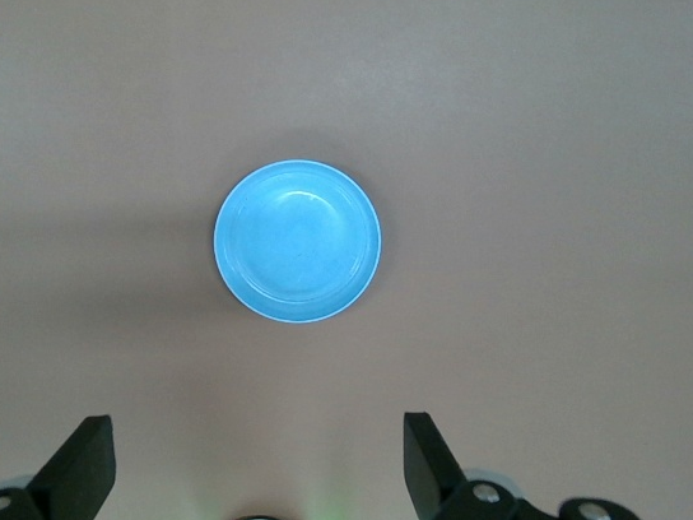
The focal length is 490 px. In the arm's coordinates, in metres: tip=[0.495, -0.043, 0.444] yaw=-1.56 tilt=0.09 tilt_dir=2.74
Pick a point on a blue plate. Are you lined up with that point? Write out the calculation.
Blue plate: pixel (297, 233)
Spot straight below the gripper: (291, 219)
Gap right in the image ≈ 0.008 m
Gap up in the image ≈ -0.018 m
Image right, in the arm's axes = (cos(yaw), sin(yaw)) = (cos(-1.56), sin(-1.56)) = (0.011, -1.000)
Image up, in the arm's axes = (-sin(yaw), cos(yaw)) = (1.000, 0.011)
Move = gap right × image right + gap up × image up = 0.008 × (0.011, -1.000) + (-0.018) × (1.000, 0.011) = (-0.018, -0.008) m
Target = tip + move = (0.495, -0.043) + (-0.018, -0.008) = (0.477, -0.051) m
Length of the move = √((-0.018)² + (-0.008)²) = 0.01970 m
Lined up (within 0.02 m)? 0.01970 < 0.02, so yes
